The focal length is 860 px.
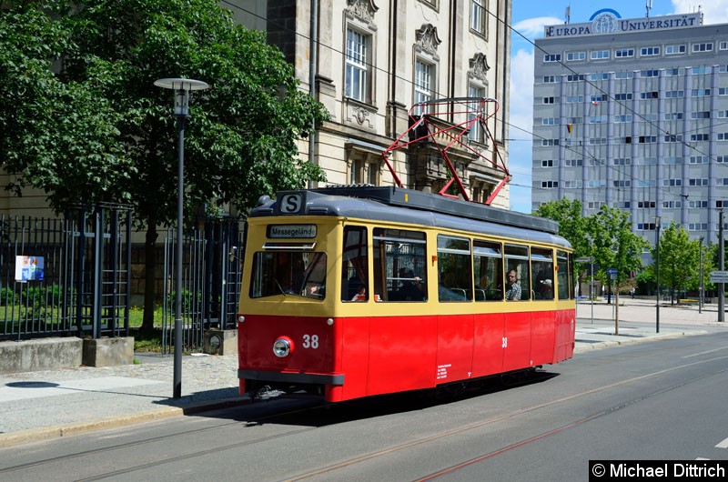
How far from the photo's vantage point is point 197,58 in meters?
20.3

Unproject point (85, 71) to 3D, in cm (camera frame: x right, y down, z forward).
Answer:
(-671, -409, 2077)

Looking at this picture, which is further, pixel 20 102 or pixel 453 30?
pixel 453 30

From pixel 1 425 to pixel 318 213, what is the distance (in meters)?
4.66

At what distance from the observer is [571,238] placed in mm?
58594

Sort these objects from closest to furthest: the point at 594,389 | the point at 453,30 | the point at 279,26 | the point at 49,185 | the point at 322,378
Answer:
the point at 322,378
the point at 594,389
the point at 49,185
the point at 279,26
the point at 453,30

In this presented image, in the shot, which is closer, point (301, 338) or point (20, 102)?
point (301, 338)

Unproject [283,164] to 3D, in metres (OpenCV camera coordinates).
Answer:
(-1.99, -1.90, 21.28)

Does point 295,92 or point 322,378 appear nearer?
point 322,378

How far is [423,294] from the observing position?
12.5 m

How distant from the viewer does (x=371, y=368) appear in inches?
452

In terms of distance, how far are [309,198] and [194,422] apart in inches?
131

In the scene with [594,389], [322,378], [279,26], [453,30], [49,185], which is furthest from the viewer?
[453,30]

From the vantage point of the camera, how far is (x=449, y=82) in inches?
1441

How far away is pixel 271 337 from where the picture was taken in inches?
451

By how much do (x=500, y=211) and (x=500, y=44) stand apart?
2783cm

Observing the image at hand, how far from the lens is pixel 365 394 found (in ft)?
37.3

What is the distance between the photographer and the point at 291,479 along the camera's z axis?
7770 millimetres

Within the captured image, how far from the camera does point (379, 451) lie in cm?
920

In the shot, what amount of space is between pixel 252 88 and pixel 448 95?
16965 millimetres

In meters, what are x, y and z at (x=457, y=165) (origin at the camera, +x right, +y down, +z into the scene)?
(3.94, -3.17, 36.38)

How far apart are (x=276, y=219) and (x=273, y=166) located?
31.8ft

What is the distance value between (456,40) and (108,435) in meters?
29.5
